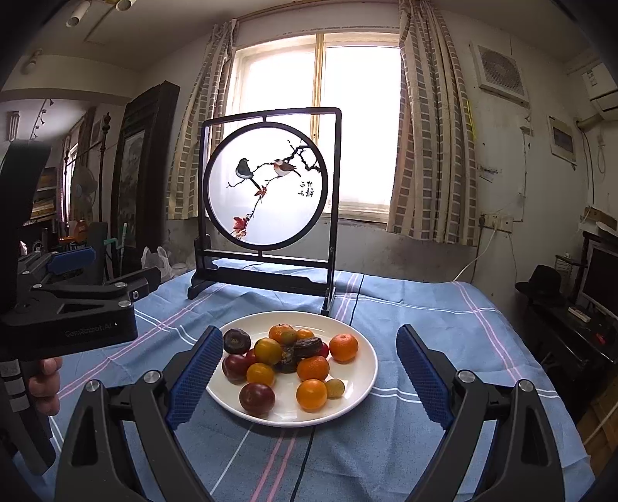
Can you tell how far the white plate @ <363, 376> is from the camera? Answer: 0.296m.
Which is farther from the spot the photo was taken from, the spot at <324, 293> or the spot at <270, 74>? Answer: The spot at <270, 74>.
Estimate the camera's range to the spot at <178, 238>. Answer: 1.495m.
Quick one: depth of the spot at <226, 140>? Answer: 0.487m.
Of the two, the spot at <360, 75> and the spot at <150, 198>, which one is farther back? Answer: The spot at <150, 198>.
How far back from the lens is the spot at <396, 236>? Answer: 1.131m.
